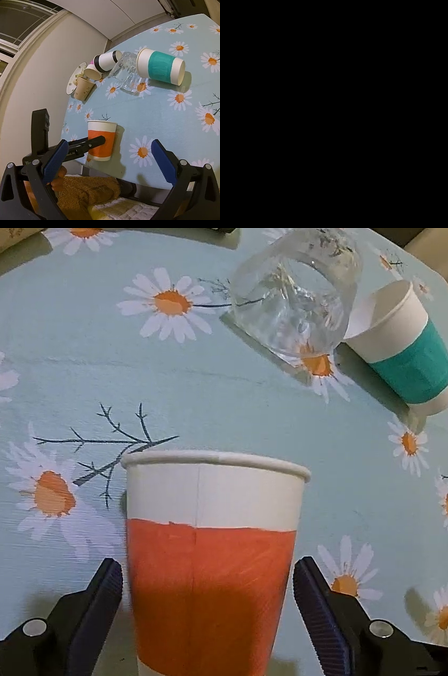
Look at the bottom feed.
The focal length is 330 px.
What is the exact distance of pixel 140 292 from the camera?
0.611ft

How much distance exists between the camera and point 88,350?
16.4cm

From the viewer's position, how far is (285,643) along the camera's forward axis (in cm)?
15.8

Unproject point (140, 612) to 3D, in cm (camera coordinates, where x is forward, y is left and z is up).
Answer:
(10.1, 2.9, -5.5)

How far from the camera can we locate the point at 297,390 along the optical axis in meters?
0.206

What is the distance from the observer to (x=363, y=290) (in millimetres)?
278

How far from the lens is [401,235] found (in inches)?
34.20

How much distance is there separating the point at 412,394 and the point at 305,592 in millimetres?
188

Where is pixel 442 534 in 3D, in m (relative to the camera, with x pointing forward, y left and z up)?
(0.229, -0.188, -0.065)

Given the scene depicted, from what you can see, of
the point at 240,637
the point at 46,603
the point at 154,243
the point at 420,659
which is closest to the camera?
the point at 420,659

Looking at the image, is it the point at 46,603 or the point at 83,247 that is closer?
the point at 46,603

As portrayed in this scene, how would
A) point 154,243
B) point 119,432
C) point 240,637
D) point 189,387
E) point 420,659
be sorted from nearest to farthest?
point 420,659, point 240,637, point 119,432, point 189,387, point 154,243

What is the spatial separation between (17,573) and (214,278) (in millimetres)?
217

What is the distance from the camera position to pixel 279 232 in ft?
0.847

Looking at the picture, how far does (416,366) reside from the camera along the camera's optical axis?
197mm

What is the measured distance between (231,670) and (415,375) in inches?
8.51

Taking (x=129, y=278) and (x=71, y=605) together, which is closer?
(x=71, y=605)

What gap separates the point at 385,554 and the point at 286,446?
10.4 centimetres

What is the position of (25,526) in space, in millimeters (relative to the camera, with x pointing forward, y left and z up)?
(130, 92, -33)

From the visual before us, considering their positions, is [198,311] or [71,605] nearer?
[71,605]

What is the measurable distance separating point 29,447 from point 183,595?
0.106 m

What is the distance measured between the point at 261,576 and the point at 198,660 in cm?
3.5

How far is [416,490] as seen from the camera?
227mm
